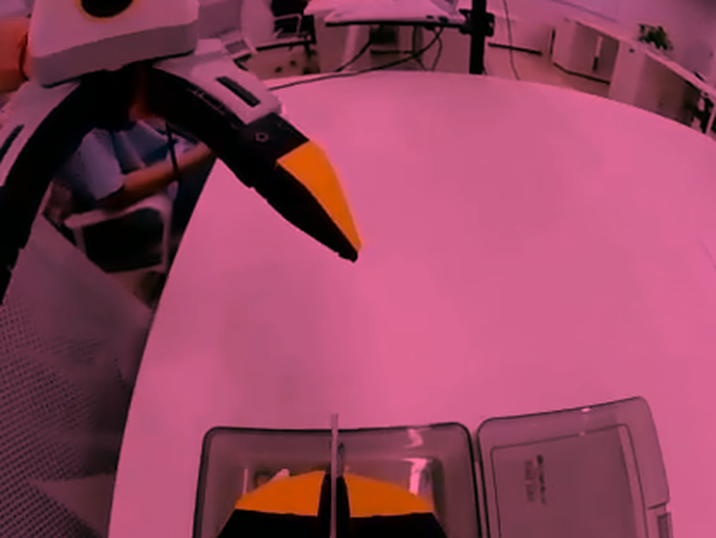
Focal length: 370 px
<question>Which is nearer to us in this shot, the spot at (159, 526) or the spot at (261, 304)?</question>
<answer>spot at (159, 526)</answer>
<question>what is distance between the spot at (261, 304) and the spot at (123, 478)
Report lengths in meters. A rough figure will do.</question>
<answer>0.15</answer>
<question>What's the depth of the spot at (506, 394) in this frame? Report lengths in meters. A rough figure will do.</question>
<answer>0.19</answer>
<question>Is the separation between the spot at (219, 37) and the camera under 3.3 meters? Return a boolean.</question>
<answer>True</answer>
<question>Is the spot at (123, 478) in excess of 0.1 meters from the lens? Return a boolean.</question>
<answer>True</answer>
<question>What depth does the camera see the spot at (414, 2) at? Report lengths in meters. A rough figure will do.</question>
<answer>0.70</answer>
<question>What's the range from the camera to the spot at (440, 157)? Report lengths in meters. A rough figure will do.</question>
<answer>0.37</answer>
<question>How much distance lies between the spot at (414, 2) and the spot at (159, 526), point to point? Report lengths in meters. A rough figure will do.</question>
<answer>0.99</answer>
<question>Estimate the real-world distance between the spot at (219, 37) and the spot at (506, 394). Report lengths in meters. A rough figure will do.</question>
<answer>2.83</answer>
